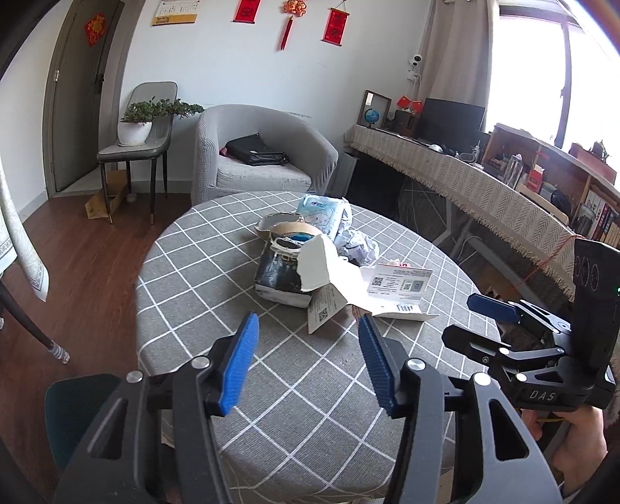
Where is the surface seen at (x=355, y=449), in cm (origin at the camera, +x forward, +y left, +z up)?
(12.0, -3.2, -13.1)

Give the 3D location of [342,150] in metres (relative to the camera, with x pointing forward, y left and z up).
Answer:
(1.699, -0.265, 0.819)

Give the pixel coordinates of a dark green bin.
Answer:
[74, 403]

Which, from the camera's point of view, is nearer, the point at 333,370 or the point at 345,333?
the point at 333,370

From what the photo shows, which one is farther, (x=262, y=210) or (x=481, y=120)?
(x=481, y=120)

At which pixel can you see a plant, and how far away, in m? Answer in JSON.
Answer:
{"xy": [136, 128], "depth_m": 0.902}

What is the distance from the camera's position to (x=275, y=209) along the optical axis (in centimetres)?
39.2

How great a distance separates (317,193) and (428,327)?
1.07m

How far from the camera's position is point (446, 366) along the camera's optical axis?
0.635 feet

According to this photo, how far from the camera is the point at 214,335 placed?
175 millimetres

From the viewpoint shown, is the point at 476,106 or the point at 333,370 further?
the point at 476,106

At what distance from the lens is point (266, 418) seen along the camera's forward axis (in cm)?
13.0

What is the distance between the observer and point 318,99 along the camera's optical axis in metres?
1.42

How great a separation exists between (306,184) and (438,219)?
0.89 metres

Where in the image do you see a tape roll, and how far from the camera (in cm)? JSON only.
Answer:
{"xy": [295, 231], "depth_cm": 26.5}

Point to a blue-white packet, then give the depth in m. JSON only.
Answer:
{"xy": [322, 209], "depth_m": 0.308}

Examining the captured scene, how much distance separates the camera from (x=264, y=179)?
1.07 metres

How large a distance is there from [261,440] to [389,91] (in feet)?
6.81

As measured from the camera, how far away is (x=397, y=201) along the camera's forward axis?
1765 millimetres

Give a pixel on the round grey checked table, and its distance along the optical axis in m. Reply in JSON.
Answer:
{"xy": [240, 302], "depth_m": 0.211}

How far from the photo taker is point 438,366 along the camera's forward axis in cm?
19.3

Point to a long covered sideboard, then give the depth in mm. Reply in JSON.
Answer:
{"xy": [465, 182], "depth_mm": 788}

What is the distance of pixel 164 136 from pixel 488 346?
1658mm
